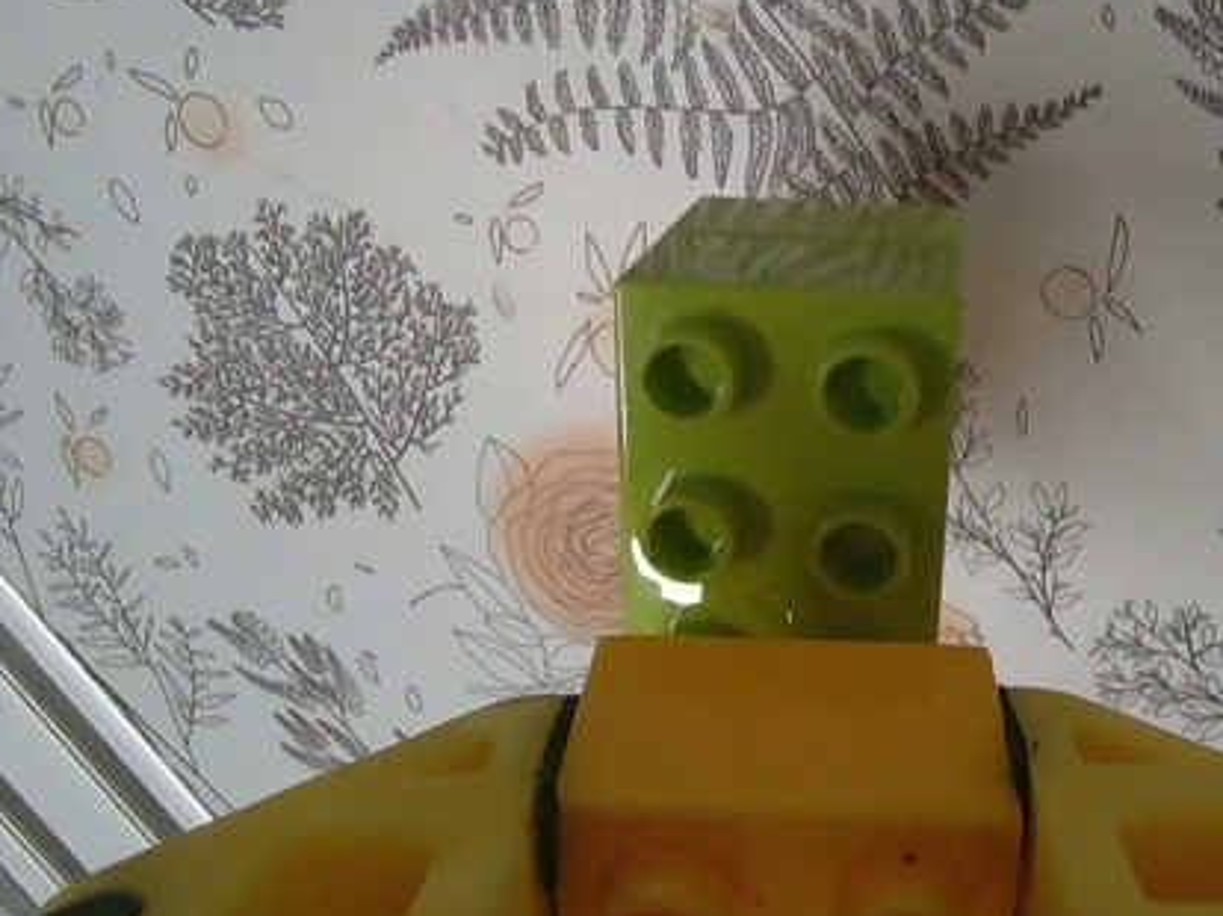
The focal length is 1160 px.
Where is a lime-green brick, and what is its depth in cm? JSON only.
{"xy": [787, 450], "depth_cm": 10.5}
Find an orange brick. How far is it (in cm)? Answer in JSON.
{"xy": [787, 790], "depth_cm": 8.0}
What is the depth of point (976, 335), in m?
0.180
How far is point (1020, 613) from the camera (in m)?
0.193
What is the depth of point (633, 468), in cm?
10.8
